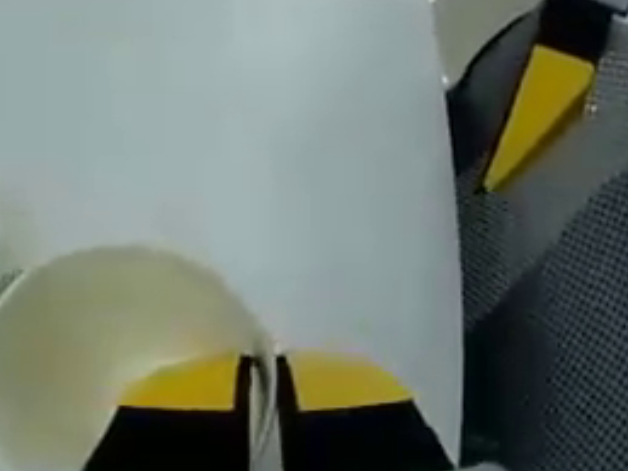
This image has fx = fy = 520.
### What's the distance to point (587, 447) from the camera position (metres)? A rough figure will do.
0.20

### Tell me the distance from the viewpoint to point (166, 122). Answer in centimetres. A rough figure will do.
26

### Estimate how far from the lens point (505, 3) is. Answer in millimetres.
1718

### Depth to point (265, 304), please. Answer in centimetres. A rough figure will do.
23

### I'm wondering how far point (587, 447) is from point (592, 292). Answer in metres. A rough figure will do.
0.08

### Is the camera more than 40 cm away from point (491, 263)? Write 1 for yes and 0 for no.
0

